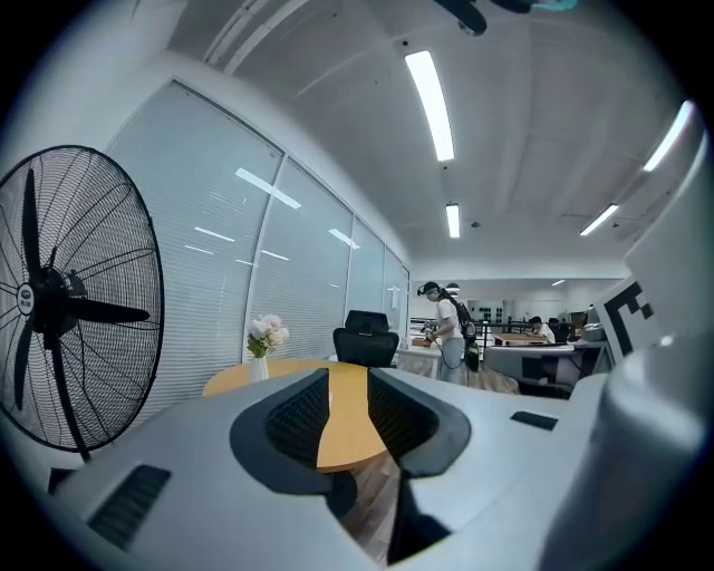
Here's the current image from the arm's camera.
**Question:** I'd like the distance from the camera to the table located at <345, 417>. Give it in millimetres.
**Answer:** Roughly 524 mm

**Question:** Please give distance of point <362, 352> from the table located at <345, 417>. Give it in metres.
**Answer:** Roughly 0.806 m

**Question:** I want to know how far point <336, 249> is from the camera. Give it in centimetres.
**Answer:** Roughly 180.8 cm

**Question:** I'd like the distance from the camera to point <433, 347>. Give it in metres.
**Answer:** Roughly 1.911 m

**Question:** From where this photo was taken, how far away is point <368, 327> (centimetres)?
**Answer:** Roughly 124.5 cm

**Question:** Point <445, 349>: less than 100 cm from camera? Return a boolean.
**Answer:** False

